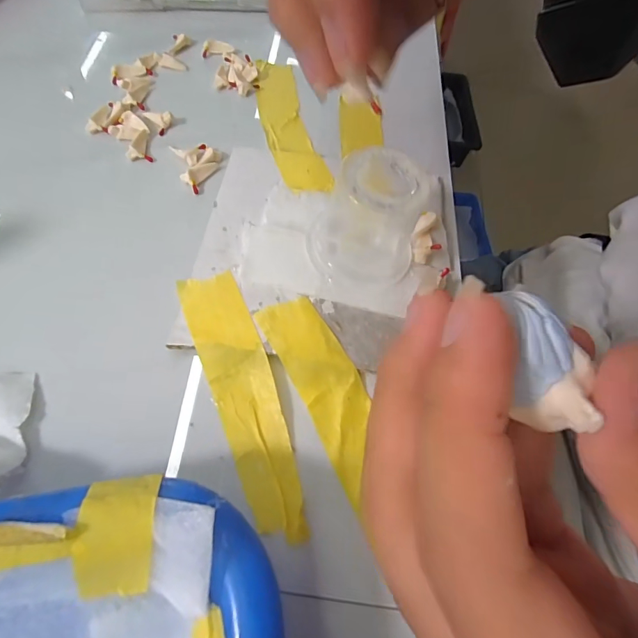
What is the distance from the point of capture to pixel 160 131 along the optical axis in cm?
17.0

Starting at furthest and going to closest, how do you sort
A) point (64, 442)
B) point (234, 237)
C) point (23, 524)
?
point (234, 237), point (64, 442), point (23, 524)

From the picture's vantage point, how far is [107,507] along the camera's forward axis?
8.6 centimetres

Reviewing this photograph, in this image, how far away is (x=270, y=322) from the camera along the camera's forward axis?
0.135m

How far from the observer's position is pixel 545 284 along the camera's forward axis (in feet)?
1.042

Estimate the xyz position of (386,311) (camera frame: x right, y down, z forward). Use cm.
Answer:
(2.2, -0.3, 14.1)

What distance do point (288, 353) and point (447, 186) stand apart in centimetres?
10.2

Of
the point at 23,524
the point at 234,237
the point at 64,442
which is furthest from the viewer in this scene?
the point at 234,237

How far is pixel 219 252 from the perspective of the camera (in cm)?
14.6

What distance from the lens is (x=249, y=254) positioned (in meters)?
0.144

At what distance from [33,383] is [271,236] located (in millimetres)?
91

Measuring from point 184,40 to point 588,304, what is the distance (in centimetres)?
29.8

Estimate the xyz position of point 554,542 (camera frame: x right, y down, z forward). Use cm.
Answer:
(5.2, 5.0, 10.1)

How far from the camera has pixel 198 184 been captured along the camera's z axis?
0.160m

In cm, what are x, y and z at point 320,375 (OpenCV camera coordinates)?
(0.0, 1.7, 13.2)

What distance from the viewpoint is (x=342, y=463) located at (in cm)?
12.4

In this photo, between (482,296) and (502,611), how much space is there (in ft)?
0.153

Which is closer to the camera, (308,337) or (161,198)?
(308,337)

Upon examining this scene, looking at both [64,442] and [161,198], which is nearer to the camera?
[64,442]

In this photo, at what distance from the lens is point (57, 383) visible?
12.3 centimetres

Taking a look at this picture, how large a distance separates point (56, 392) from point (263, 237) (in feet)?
0.277

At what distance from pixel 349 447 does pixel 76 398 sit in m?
0.085

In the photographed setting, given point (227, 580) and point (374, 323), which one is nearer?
point (227, 580)
